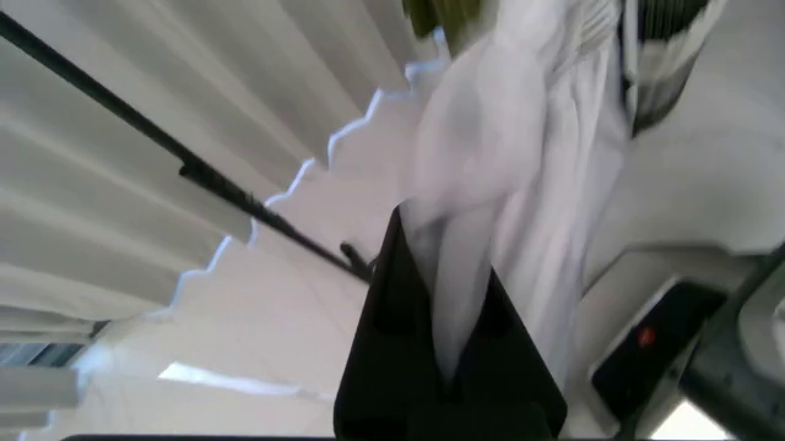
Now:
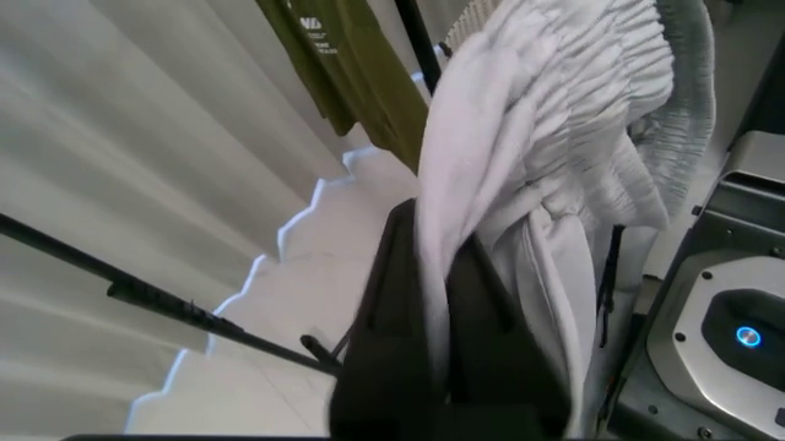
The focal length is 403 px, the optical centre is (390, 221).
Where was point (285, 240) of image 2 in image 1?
[335, 148]
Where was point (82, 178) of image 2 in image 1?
[149, 53]
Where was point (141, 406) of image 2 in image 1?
[187, 280]
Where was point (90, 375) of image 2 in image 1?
[146, 245]
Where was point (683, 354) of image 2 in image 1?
[783, 335]
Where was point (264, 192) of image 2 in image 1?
[321, 95]
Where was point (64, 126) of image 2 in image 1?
out of view
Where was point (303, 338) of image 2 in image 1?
[343, 246]
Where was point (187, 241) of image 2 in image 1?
[242, 134]
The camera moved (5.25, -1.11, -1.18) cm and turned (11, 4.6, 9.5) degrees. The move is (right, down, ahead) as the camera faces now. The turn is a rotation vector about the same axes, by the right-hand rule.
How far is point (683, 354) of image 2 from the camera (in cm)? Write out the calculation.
Same point in image 1: (783, 335)
Lens distortion: small
Without the rotation = (783, 335) rotated by (-11, -4.6, -9.5) degrees = (763, 347)
Shift in x = 763 - 683 = 80 px
Pixels from centre = 763 - 390 = 373 px
Depth = (focal length * move right - pixels from centre * move ahead) / shift = (403 * 5.25 - 373 * (-1.18)) / 80 = (2115.75 - (-440.14)) / 80 = 2555.89 / 80 = 31.9 cm
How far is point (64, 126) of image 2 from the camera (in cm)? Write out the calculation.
Same point in image 1: out of view, so can't triangulate
Estimated depth ≈ 96.7 cm
